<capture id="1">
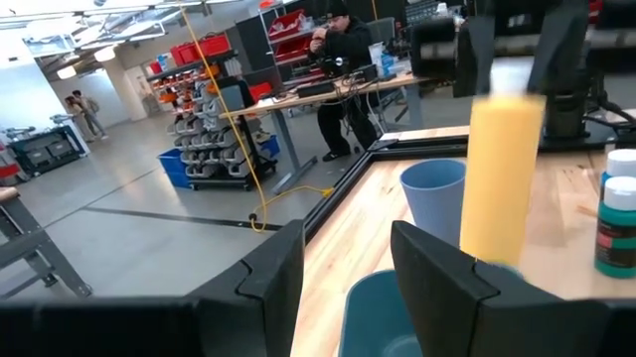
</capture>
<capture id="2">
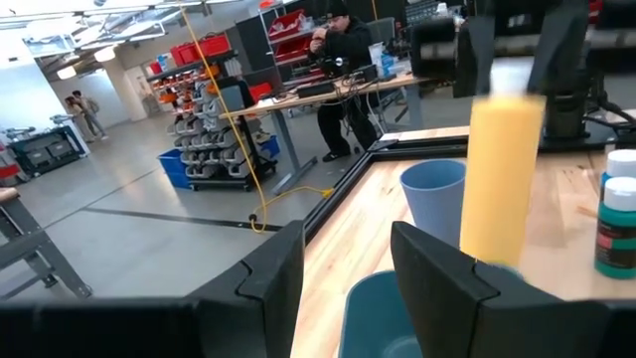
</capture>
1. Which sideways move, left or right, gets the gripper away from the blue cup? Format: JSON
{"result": "left"}
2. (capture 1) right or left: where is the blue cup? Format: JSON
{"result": "right"}
